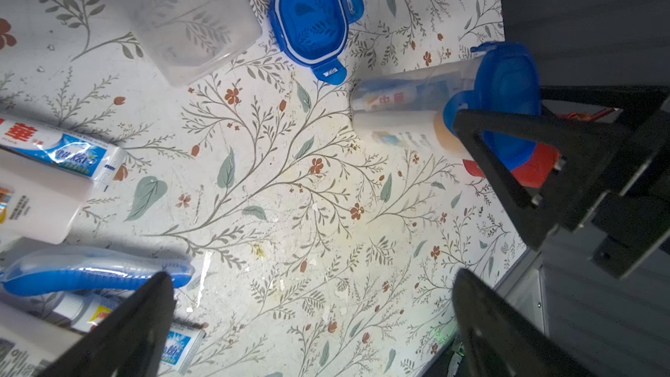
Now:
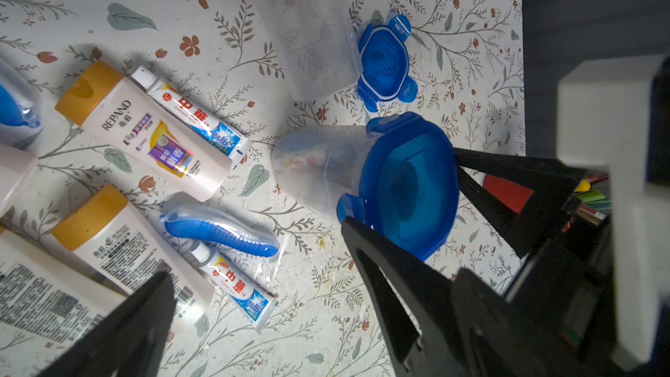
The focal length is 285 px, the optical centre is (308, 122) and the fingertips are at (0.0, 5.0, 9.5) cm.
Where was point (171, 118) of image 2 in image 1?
out of view
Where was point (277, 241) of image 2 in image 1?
[191, 264]
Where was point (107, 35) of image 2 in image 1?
out of view
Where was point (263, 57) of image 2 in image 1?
[126, 33]
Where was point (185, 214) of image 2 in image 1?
[31, 266]
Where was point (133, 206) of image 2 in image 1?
out of view
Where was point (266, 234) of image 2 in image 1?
[175, 259]
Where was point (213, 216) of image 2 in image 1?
[82, 257]
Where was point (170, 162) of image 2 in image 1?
out of view
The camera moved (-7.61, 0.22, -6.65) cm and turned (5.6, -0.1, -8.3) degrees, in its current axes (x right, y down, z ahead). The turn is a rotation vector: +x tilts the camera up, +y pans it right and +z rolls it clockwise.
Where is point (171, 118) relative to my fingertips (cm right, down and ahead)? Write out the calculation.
Match in image 1: out of view, so can't triangulate
Estimated depth ≈ 21.7 cm
Right of the camera = (x - centre x) · depth / focal length = (171 - 308) · 21.7 / 285 = -10.4 cm
Down from the camera = (y - centre y) · depth / focal length = (118 - 122) · 21.7 / 285 = -0.3 cm
From the fingertips = (right, down, depth) - fingertips = (-10.4, -0.3, 21.7) - (0.0, 5.0, 9.5) = (-10.4, -5.3, 12.2) cm
Between the fingers? no
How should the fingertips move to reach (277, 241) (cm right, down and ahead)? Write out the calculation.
Match in image 1: (191, 264)
Lens distortion: small
Corrected for the turn = (191, 264) rotated by (-5.6, 0.1, 8.3) degrees = (163, 281)
Disparity in x = 163 - 277 = -114 px
Pixels from centre = 163 - 308 = -145 px
Depth = (focal length · move right - pixels from centre · move ahead) / disparity = (285 · (-7.61) - (-145) · (-6.65)) / (-114) = (-2168.85 - 964.25) / (-114) = -3133.1 / (-114) = 27.5 cm
Right of the camera ≈ -3.0 cm
Down from the camera ≈ 10.7 cm
From the fingertips = (right, down, depth) - fingertips = (-3.0, 10.7, 27.5) - (0.0, 5.0, 9.5) = (-3.0, 5.7, 18.0) cm
Between the fingers? no
